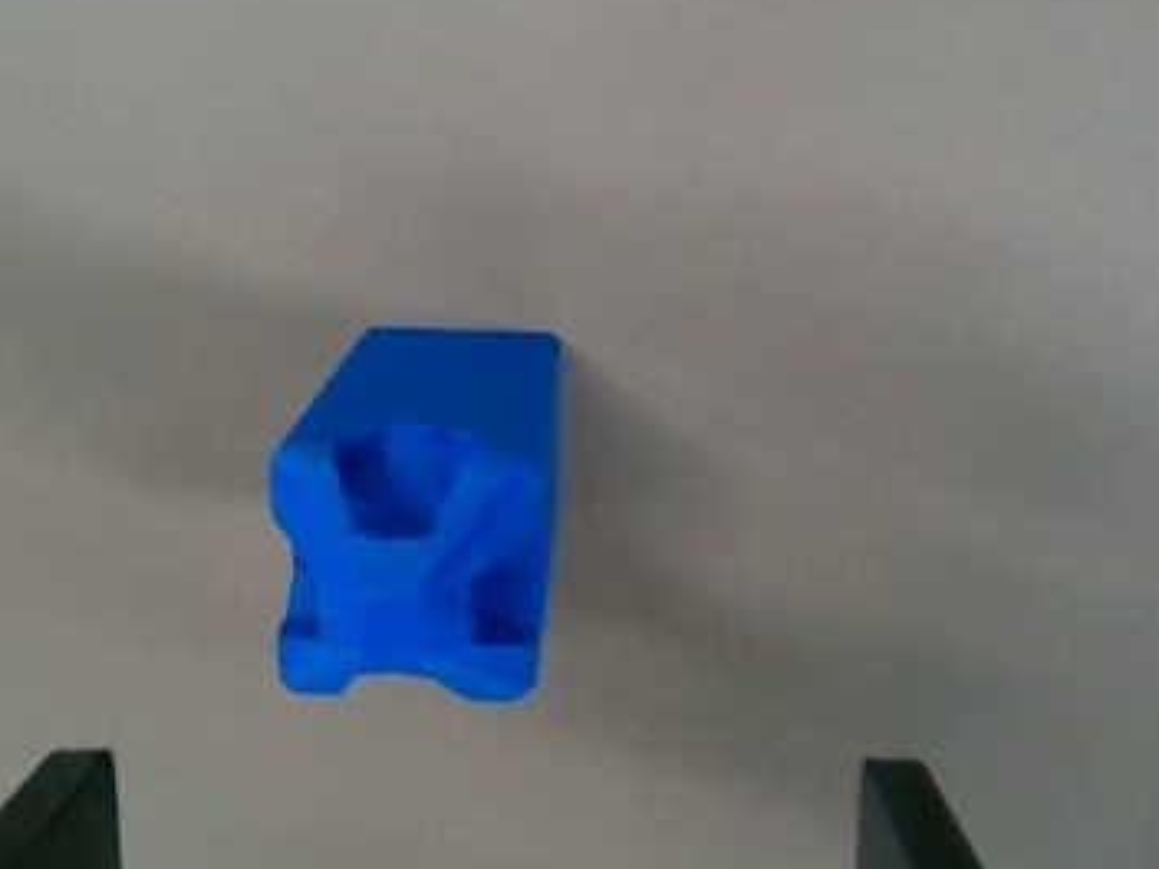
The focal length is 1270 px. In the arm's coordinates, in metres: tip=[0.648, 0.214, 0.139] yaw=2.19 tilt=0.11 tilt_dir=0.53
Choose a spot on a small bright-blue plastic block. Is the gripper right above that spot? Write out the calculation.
Small bright-blue plastic block: pixel (419, 469)
Where the gripper would land: (539, 543)
Offset right in the picture ≈ -0.020 m
Offset up in the picture ≈ 0.013 m
Picture right, in the arm's axes = (cos(yaw), sin(yaw)) = (cos(2.19), sin(2.19)) = (-0.580, 0.814)
Picture up, in the arm's axes = (-sin(yaw), cos(yaw)) = (-0.814, -0.580)
Move = offset right · picture right + offset up · picture up = -0.020 · (-0.580, 0.814) + 0.013 · (-0.814, -0.580) = (0.001, -0.024) m
New position = tip + move = (0.648, 0.214) + (0.001, -0.024) = (0.649, 0.190) m
Length of the move = √(0.001² + (-0.024)²) = 0.024 m
Lined up (within 0.02 m)? 0.024 ≥ 0.02, so no
